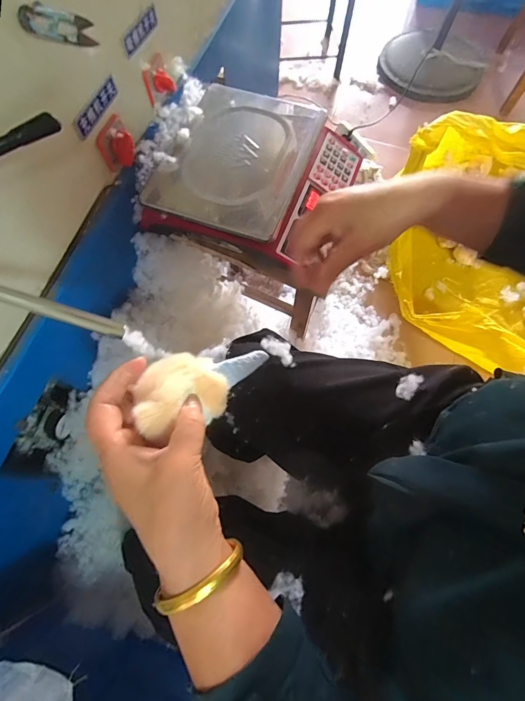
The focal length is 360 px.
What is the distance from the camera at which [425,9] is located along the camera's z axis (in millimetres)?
1553

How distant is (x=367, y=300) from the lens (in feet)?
3.56

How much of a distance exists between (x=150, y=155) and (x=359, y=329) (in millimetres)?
700

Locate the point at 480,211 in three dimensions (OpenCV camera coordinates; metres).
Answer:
(0.186, -0.120, 0.296)

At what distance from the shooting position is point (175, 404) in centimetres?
25.4

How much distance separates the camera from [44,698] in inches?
17.00

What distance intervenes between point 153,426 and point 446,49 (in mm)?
1845

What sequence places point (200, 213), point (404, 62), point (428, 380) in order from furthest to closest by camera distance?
point (404, 62), point (200, 213), point (428, 380)

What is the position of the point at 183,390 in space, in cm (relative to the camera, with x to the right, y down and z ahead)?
(-5.7, 2.7, 26.0)

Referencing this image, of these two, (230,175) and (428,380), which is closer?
(428,380)

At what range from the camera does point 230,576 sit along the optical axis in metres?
0.24

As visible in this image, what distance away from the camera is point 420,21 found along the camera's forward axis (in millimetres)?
1606

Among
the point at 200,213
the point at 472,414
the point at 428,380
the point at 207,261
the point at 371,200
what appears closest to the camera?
the point at 472,414

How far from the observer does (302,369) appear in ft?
1.48

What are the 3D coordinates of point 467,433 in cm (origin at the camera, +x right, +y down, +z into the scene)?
(13.4, 5.3, 23.6)

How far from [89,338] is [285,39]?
5.274 ft

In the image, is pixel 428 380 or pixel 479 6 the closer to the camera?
pixel 428 380

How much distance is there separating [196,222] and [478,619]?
21.41 inches

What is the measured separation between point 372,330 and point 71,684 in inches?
35.26

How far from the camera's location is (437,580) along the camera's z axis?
208 millimetres

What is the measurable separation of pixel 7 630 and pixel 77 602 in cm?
10.7

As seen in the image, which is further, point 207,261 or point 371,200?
point 207,261

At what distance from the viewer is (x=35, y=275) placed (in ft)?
1.55
